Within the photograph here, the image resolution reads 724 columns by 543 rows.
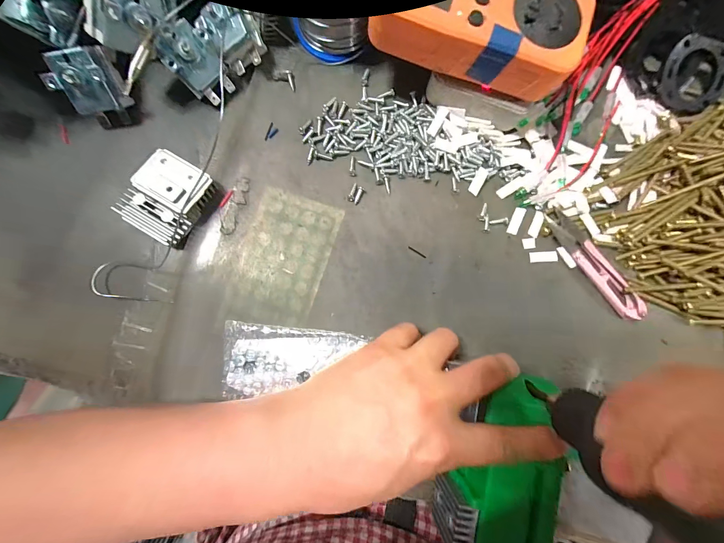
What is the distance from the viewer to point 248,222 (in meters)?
0.23

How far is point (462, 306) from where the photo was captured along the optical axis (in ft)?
0.75

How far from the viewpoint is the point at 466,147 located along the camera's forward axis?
9.15 inches

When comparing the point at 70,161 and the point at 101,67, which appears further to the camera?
the point at 70,161

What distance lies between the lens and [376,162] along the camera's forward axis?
0.760 ft

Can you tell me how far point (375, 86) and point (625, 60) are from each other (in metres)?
0.20

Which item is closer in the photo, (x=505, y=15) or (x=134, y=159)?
(x=505, y=15)

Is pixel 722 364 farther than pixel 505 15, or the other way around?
pixel 722 364

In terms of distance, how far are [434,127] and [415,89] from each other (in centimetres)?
3.4

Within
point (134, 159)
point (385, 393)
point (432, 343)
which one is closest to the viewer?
point (385, 393)

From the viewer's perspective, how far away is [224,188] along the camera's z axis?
225 mm

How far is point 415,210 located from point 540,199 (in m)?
0.10

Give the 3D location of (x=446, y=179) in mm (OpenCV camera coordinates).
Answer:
(65, -71, 235)

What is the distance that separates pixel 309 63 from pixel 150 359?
24.8 centimetres

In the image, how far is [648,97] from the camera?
0.24 meters

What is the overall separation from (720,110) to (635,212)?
0.10 meters

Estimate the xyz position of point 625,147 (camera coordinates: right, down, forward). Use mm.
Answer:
(213, -100, 246)

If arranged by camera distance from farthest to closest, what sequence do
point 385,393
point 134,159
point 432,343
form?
point 134,159
point 432,343
point 385,393

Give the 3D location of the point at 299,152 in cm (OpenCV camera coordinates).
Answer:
(-4.8, -9.1, 23.3)

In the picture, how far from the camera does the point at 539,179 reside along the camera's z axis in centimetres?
23.1

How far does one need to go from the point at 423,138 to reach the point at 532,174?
0.09 metres

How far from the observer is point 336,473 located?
141mm

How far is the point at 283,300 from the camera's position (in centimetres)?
22.1
